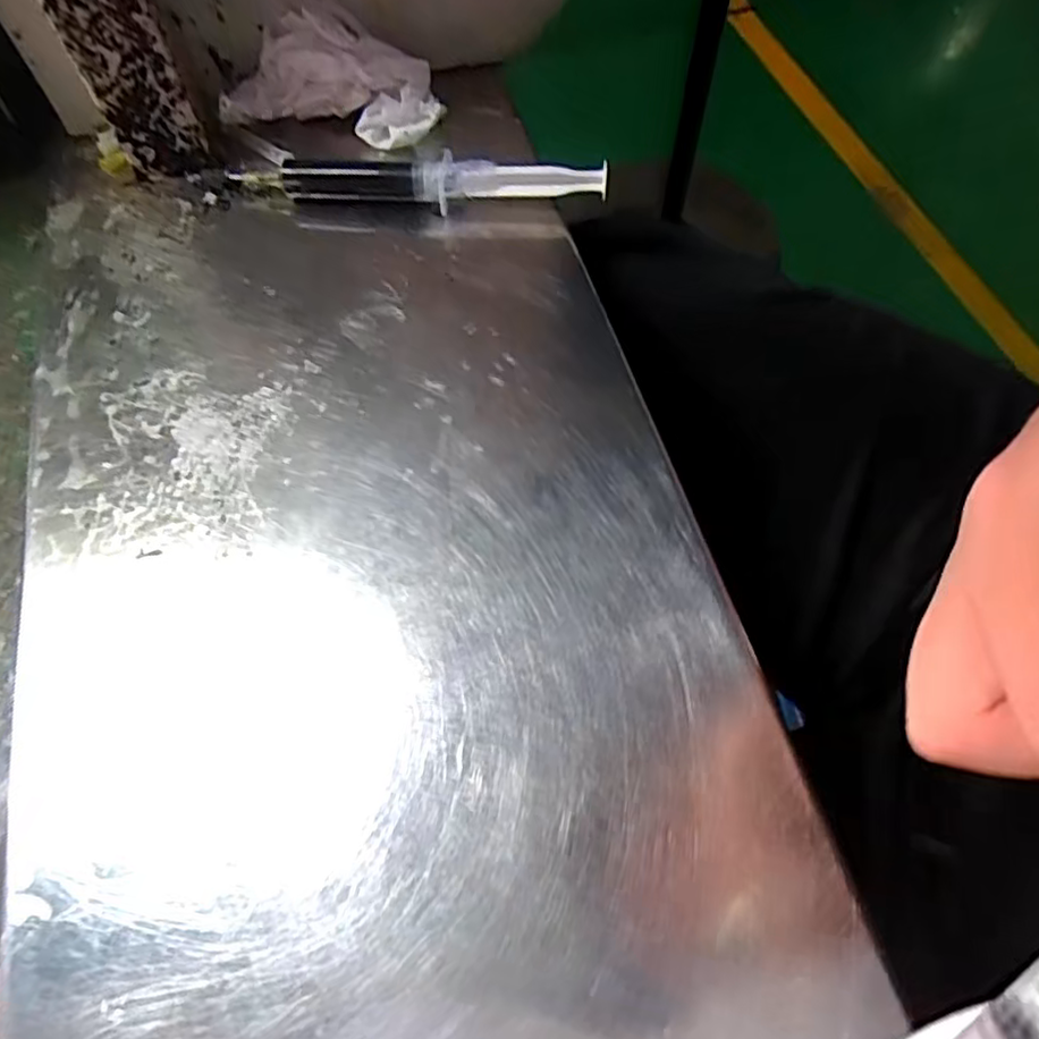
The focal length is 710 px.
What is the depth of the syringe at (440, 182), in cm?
32.4
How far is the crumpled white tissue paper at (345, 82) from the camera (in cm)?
34.2
